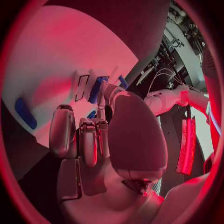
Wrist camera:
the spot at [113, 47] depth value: 96 millimetres.
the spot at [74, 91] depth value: 107 millimetres.
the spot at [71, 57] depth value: 59 millimetres.
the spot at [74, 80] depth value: 93 millimetres.
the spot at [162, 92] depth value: 300 millimetres.
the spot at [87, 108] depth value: 241 millimetres.
